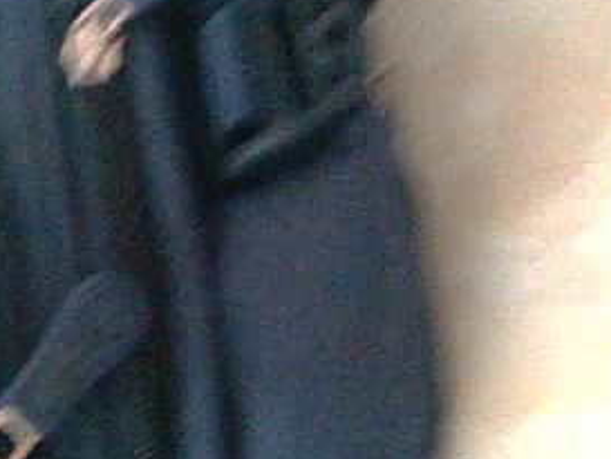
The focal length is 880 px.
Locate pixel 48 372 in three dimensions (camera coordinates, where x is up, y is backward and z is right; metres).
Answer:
(-0.025, -0.149, -0.044)

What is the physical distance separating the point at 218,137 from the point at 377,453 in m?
0.068

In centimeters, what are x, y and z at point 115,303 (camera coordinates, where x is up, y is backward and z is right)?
(-1.3, -15.6, -3.4)

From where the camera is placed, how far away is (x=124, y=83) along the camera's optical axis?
0.170 meters

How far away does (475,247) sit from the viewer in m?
0.197

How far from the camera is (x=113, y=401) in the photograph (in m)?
0.157

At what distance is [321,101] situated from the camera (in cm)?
16.9

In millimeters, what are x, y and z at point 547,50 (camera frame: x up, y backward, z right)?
(39, -196, 52)

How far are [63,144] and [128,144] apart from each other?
1.2 cm

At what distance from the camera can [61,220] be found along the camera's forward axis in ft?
0.528

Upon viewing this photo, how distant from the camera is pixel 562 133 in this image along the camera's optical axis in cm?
19.2

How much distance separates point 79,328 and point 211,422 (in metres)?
0.030

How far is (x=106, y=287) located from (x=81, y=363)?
0.014 meters

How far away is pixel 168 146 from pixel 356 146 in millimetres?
36

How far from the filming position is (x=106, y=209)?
6.39 inches

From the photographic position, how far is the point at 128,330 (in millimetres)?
156

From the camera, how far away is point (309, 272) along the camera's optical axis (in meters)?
0.170

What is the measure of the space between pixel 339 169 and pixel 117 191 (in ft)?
0.140
